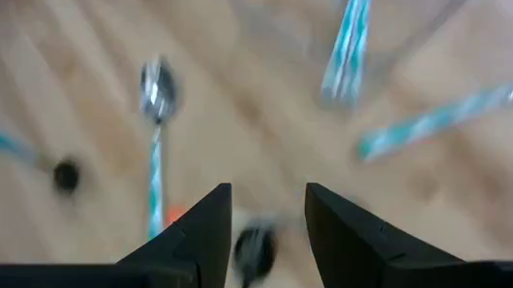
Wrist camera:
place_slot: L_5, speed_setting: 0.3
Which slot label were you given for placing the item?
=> L_5
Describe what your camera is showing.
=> A blurry view looks down past two black gripper fingers at spoons and other items with blue-and-white striped handles scattered on a light wooden surface.
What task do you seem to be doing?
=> probably picking up a utensil
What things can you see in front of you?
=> spoons, blue-and-white striped handles, a wooden surface, black gripper fingers
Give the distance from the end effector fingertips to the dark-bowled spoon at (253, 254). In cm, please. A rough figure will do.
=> around 16 centimetres
